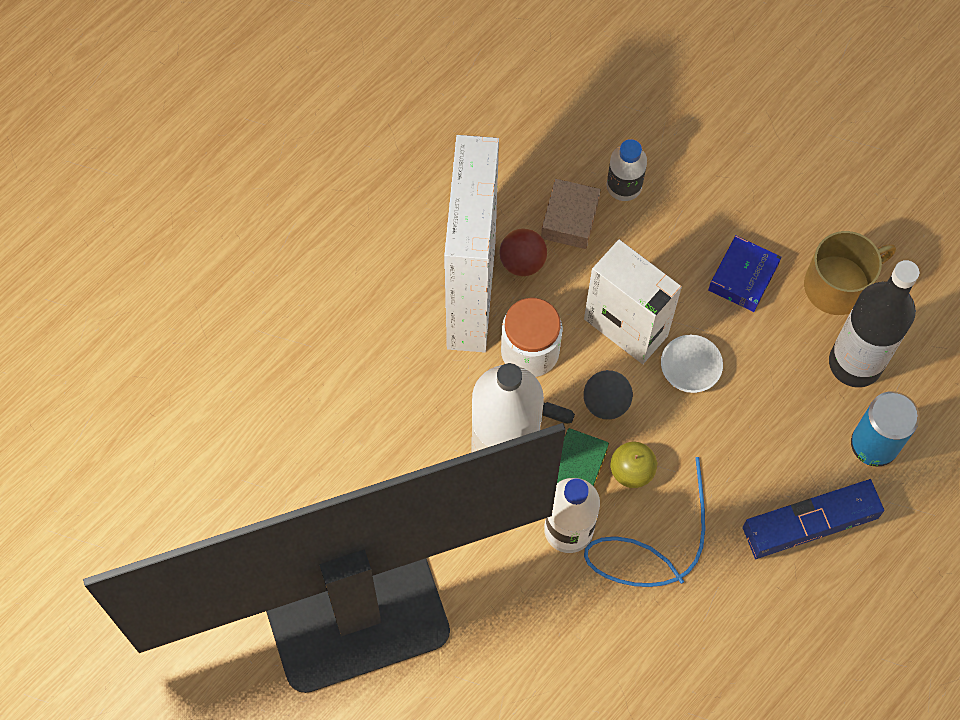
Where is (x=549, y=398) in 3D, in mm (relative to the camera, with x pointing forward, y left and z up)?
(2409, -95, -53)

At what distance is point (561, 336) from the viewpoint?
7.750ft

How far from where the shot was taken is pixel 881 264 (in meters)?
2.399

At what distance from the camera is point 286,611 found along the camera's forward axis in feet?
7.503

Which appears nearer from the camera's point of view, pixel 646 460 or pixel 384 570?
pixel 384 570

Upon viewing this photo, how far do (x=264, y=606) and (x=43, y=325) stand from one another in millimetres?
585

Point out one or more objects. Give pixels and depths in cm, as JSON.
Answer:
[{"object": "box", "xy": [631, 301], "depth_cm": 228.7}]

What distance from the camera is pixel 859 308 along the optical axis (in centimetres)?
225.4

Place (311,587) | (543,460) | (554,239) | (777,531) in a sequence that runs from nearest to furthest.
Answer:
(543,460) < (311,587) < (777,531) < (554,239)

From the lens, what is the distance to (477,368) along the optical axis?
242.5 cm

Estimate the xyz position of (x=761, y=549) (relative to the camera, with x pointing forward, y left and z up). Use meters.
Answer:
(2.291, -0.367, -0.247)

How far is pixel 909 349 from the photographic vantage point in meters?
2.440

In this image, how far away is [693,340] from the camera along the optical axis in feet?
7.953

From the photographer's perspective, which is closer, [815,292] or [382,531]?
[382,531]

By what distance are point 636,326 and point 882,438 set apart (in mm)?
351

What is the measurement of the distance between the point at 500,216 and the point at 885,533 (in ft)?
2.272

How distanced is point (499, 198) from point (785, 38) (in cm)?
50.5

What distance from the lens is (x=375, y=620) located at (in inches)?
88.95
